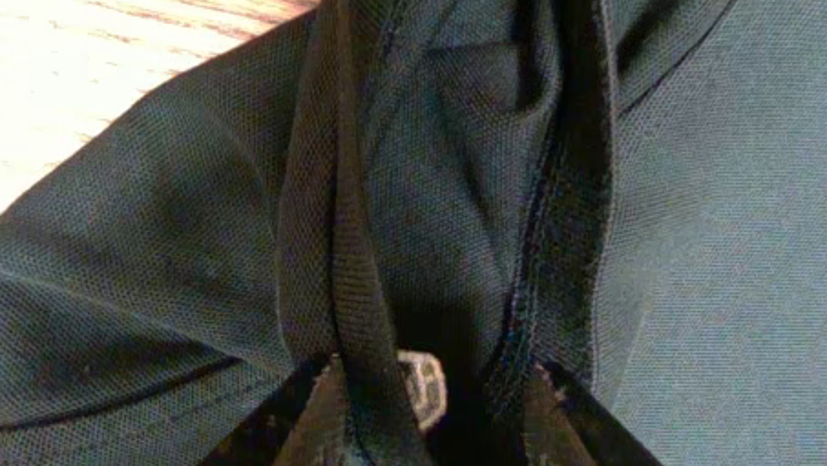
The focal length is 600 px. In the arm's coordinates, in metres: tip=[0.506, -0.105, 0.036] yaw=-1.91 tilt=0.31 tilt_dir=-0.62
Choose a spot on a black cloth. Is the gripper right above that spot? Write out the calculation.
Black cloth: at (804, 211)
Going straight down, the gripper lands at: (425, 326)
Offset right in the image ~ 0.087 m
Offset up in the image ~ 0.020 m
Image right, in the arm's axes = (cos(yaw), sin(yaw)) = (cos(-1.91), sin(-1.91)) = (-0.333, -0.943)
Image up, in the arm's axes = (-sin(yaw), cos(yaw)) = (0.943, -0.333)
Move = offset right * image right + offset up * image up = 0.087 * (-0.333, -0.943) + 0.020 * (0.943, -0.333) = (-0.010, -0.089) m
New position = tip + move = (0.506, -0.105) + (-0.010, -0.089) = (0.496, -0.194) m
Distance to move = sqrt((-0.010)**2 + (-0.089)**2) = 0.090 m
Lined up (within 0.02 m)? 0.090 >= 0.02, so no
